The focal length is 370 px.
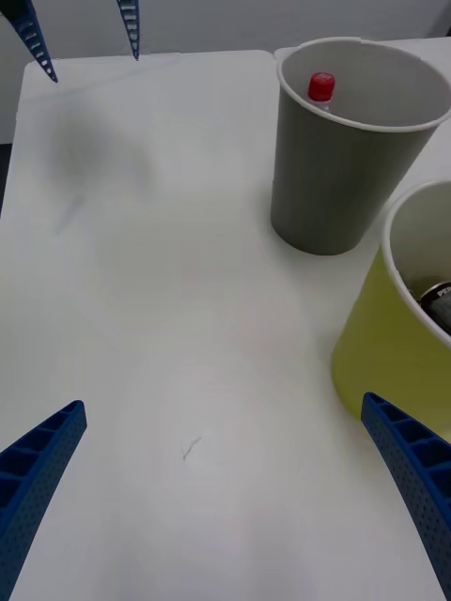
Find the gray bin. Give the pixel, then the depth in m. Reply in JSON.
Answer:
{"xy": [329, 189], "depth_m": 0.453}

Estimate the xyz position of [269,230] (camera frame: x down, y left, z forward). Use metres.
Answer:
(-0.117, -0.076, 0.593)

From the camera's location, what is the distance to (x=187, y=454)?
0.398m

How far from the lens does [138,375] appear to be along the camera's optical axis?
17.30 inches

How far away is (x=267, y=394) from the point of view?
44.4cm

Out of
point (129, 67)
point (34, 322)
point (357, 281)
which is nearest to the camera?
point (34, 322)

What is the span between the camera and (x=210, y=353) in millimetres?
467

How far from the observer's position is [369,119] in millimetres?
534

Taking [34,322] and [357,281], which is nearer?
[34,322]

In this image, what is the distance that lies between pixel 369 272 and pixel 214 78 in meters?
0.735

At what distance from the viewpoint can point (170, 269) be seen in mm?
533

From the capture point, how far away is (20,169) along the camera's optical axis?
0.611 metres

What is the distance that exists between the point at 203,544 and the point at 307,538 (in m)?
0.105

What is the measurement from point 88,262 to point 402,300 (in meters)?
0.413

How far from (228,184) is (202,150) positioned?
104 millimetres

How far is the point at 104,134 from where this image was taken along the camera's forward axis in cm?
69.0

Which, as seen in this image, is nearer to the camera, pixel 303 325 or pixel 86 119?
pixel 303 325

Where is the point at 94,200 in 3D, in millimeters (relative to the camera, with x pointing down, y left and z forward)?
(-165, 204, 591)

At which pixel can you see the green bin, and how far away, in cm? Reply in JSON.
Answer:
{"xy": [377, 346], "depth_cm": 32.1}
